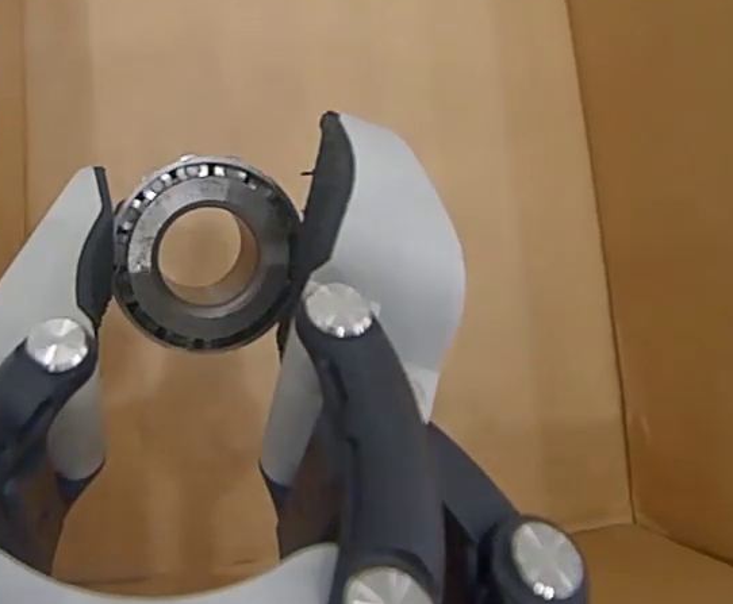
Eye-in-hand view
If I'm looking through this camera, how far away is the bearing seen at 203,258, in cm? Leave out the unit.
20.5
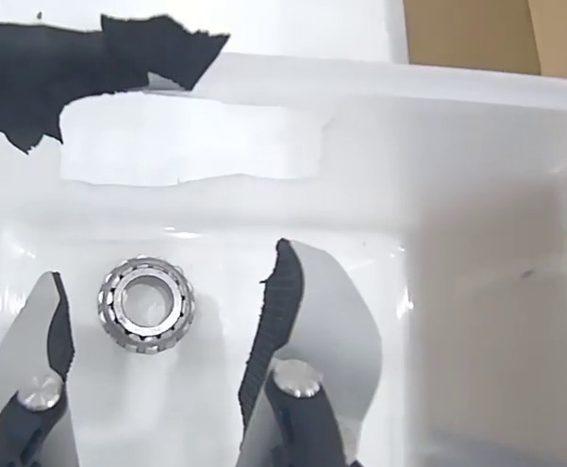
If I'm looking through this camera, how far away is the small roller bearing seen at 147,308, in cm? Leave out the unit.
16.6
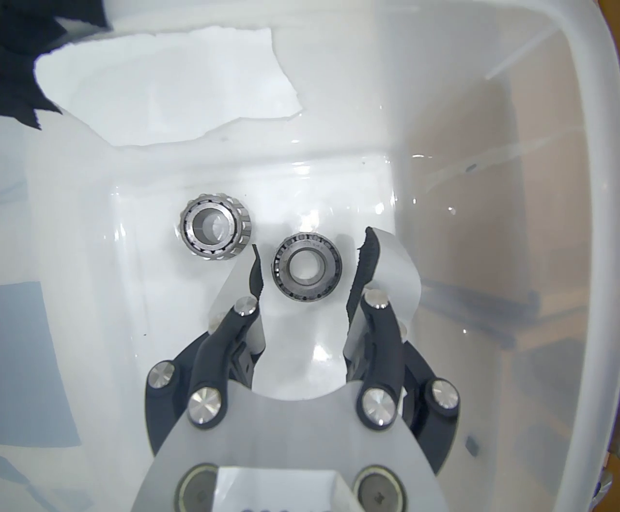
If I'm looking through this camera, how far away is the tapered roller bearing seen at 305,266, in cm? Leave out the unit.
13.5
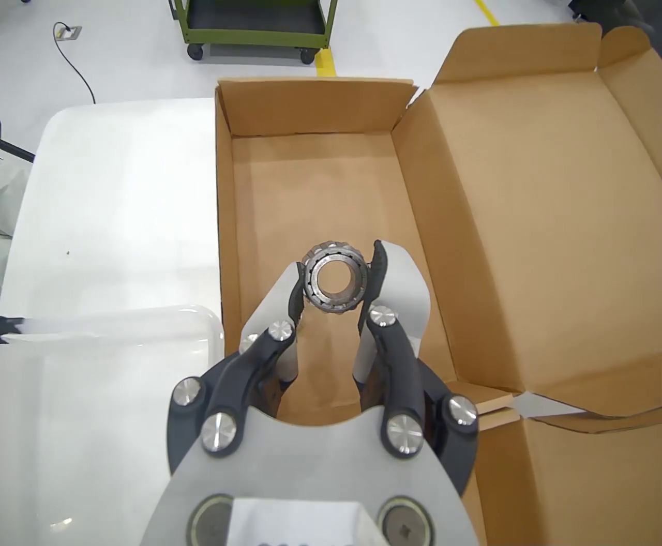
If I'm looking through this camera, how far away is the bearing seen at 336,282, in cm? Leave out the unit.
24.4
